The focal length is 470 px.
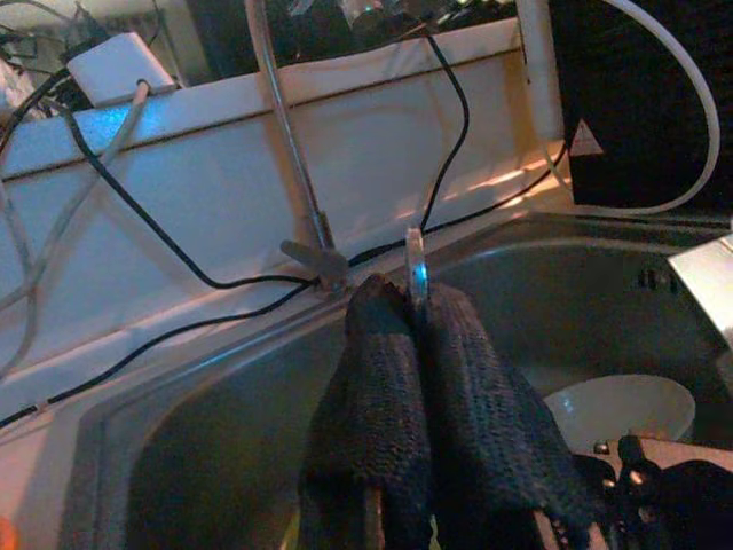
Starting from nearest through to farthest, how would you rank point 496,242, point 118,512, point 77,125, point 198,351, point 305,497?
point 305,497 → point 118,512 → point 77,125 → point 198,351 → point 496,242

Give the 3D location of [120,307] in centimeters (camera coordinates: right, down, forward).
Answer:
(-24.9, 2.9, 45.7)

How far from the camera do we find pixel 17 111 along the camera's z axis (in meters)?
0.38

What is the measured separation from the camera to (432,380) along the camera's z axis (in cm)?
6.9

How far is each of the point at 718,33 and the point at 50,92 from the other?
1.852 ft

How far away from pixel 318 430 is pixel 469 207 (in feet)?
1.97

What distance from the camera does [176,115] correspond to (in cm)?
42.7

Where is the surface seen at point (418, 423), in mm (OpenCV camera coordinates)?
(7, 19, 61)

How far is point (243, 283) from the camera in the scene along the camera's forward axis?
45.6 centimetres

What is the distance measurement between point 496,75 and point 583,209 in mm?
222

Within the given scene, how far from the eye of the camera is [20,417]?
0.40 m

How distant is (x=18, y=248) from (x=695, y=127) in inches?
24.08

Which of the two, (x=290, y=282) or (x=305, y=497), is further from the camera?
(x=290, y=282)

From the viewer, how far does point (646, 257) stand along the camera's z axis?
1.382ft

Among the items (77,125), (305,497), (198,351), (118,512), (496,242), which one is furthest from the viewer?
(496,242)

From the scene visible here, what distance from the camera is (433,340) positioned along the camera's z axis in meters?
0.07

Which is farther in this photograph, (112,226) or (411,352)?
(112,226)

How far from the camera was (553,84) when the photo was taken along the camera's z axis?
51.9 centimetres

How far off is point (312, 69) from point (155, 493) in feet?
1.34

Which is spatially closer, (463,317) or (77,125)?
(463,317)

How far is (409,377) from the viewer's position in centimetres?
6.7

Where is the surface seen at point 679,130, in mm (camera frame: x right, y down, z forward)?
(285, -137, 414)

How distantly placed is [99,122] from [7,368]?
24.2 cm
